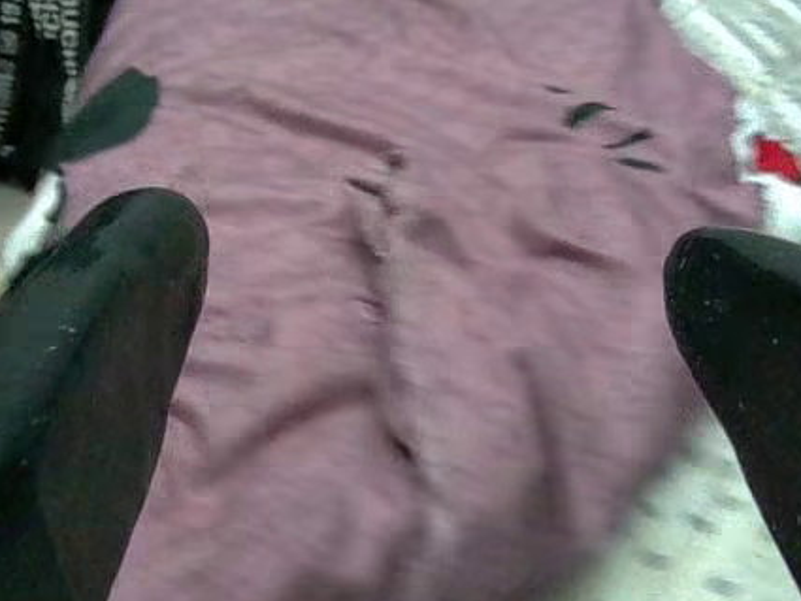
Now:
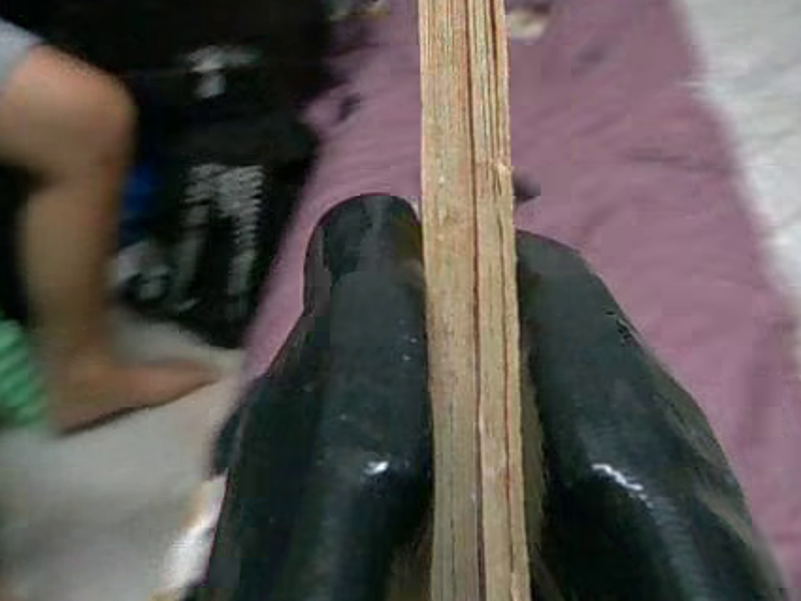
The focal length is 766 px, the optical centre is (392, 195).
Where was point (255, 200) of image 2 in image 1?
[72, 23]
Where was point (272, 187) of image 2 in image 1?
[91, 7]
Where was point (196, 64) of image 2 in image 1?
out of view
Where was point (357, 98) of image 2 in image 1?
out of view
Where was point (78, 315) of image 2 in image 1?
out of view
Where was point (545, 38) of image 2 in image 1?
out of view
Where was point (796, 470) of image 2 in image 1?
[681, 86]
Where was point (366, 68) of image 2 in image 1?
out of view
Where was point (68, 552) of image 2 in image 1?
out of view
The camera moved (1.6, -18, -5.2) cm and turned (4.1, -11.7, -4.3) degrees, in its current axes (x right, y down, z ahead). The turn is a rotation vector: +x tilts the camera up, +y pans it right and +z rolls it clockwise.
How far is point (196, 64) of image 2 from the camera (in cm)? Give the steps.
Match in image 1: out of view, so can't triangulate
Depth by eye ≈ 110.0 cm
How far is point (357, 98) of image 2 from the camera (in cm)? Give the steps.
Match in image 1: out of view, so can't triangulate
Depth by eye ≈ 94.3 cm
